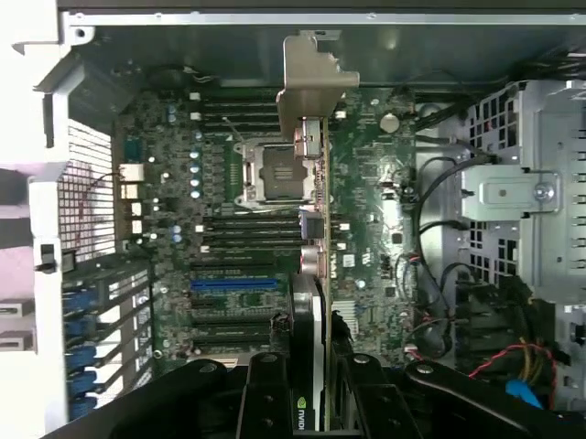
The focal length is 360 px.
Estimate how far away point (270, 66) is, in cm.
32.8
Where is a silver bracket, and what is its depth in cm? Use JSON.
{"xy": [507, 192], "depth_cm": 31.0}
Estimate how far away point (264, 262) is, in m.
0.38
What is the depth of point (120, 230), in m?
0.35
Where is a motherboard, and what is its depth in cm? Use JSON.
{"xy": [231, 219], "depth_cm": 38.1}
